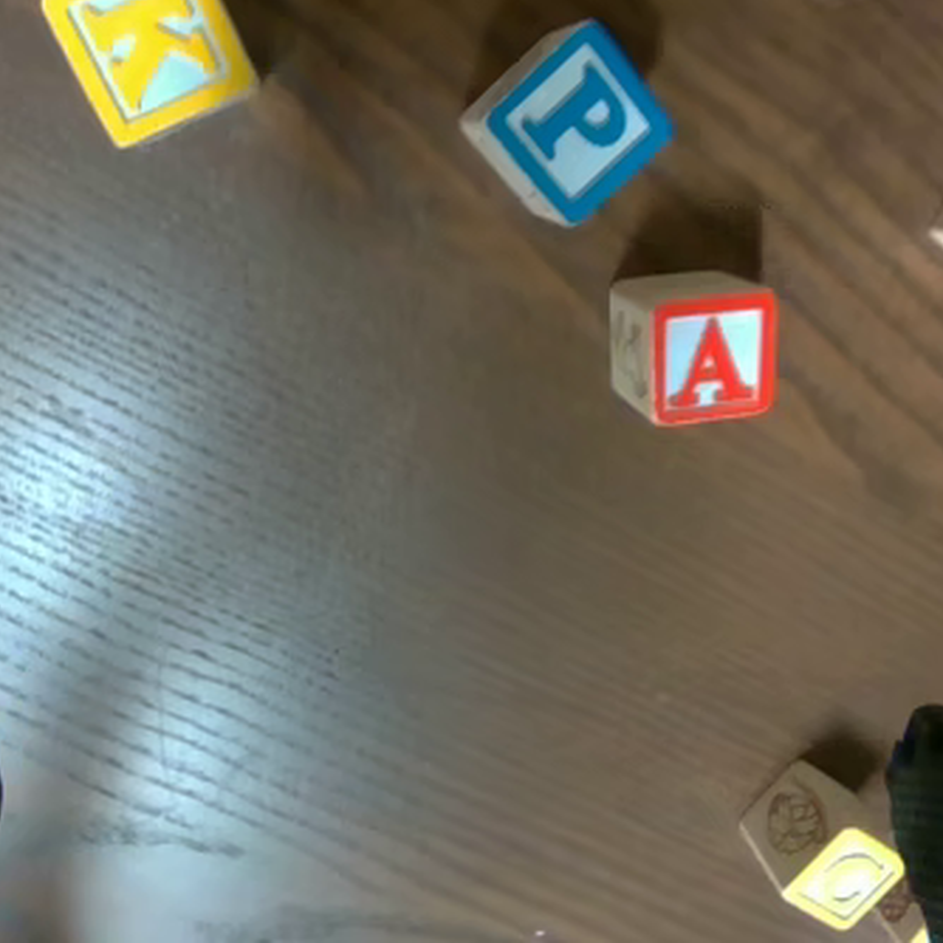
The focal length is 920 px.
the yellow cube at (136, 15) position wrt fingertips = 5.5 centimeters left, 6.8 centimeters up and 11.5 centimeters forward.
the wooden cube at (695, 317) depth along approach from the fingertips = 12.5 centimeters.
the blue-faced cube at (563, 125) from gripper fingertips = 13.6 centimeters.
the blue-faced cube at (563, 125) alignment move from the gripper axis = 2.6 centimeters right and 4.7 centimeters up.
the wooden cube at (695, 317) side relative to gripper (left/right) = Right.
